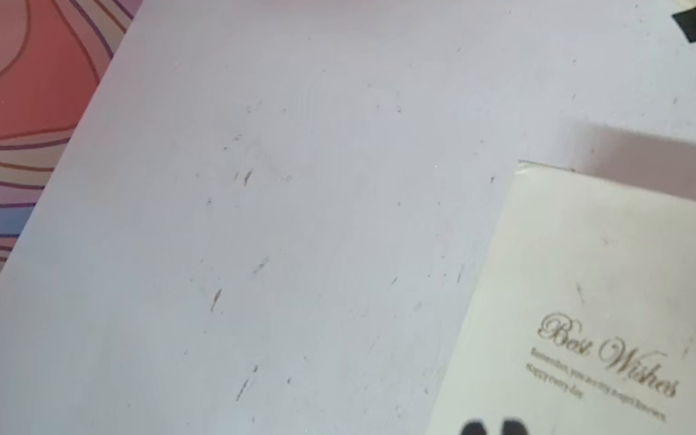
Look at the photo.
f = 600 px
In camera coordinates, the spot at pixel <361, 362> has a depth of 10.5 inches.
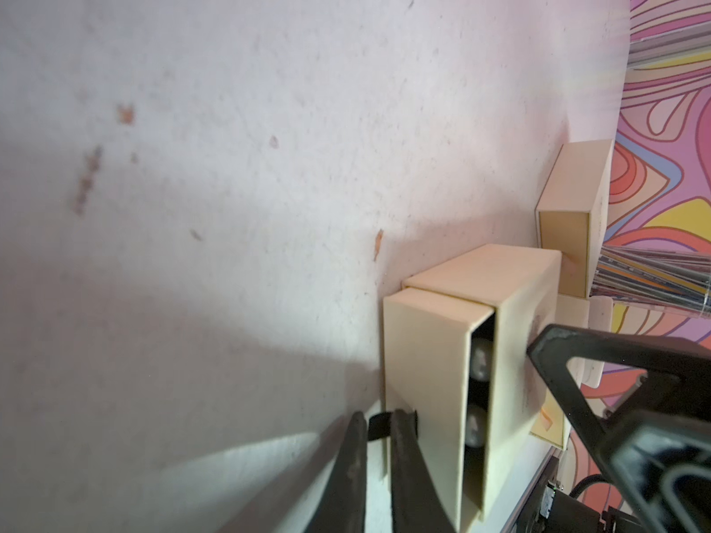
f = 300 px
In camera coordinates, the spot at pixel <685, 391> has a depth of 4.4 inches.
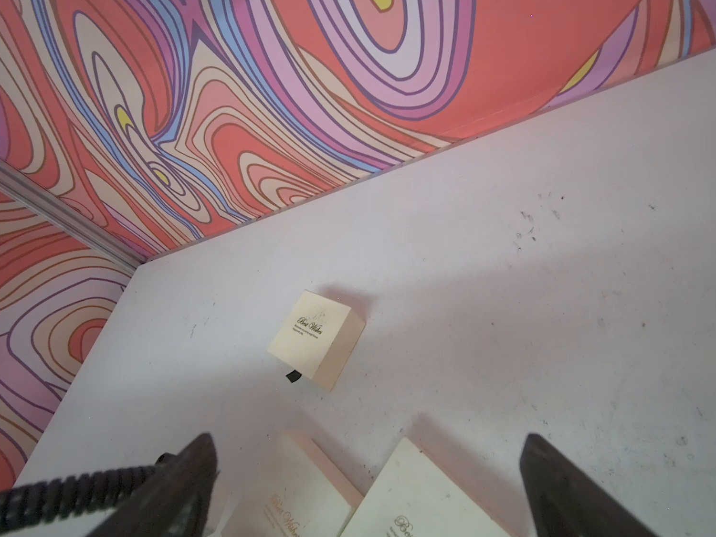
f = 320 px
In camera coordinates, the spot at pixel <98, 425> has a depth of 20.0 inches.
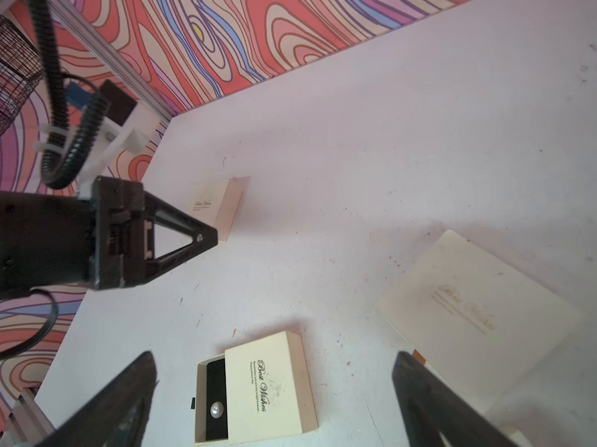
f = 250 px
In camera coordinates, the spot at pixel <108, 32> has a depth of 22.9 inches.
